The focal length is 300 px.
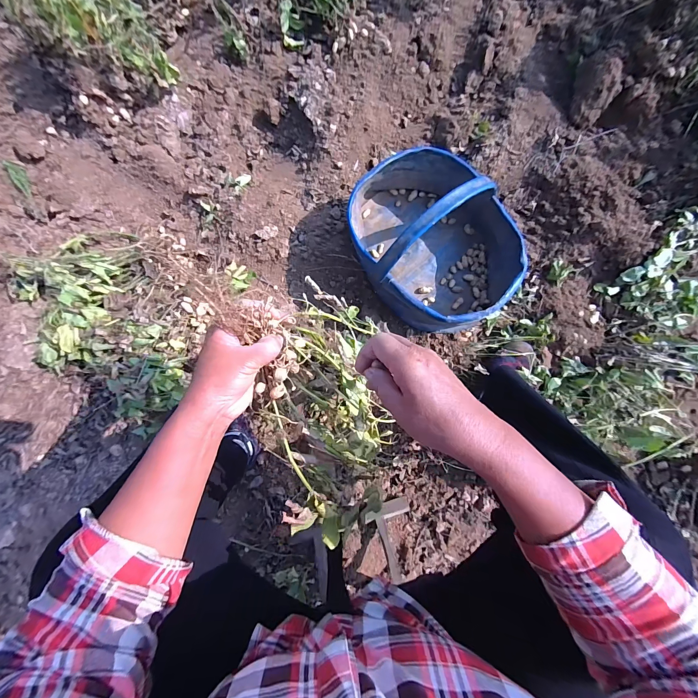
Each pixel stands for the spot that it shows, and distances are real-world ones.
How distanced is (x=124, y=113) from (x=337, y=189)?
50.5 centimetres

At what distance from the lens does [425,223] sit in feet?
1.718

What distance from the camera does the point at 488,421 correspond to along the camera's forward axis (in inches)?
9.20

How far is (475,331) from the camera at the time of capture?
739 millimetres

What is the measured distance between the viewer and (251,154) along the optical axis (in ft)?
2.516

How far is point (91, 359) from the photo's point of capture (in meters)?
0.609

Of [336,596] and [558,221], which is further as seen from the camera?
[558,221]

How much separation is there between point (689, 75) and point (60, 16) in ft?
4.298

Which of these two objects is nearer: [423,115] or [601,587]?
[601,587]

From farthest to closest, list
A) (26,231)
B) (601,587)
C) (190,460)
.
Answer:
1. (26,231)
2. (190,460)
3. (601,587)

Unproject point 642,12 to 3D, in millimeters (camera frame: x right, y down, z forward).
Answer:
(654, -751, 677)

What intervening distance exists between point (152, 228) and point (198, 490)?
0.675 m

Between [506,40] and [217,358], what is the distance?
99.5cm

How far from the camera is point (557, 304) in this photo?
0.708 meters

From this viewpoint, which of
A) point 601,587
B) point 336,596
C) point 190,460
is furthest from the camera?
point 336,596

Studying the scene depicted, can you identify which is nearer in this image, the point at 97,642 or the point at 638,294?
the point at 97,642

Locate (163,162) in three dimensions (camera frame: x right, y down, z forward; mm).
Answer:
(-419, -421, 687)

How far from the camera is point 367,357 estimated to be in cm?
28.2

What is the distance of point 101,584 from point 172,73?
3.018 feet

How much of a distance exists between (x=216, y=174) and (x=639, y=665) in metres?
0.951

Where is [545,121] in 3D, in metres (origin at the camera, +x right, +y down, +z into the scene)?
(0.479, -0.555, 0.740)

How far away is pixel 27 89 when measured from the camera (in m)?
0.676

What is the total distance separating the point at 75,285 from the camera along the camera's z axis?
628 mm
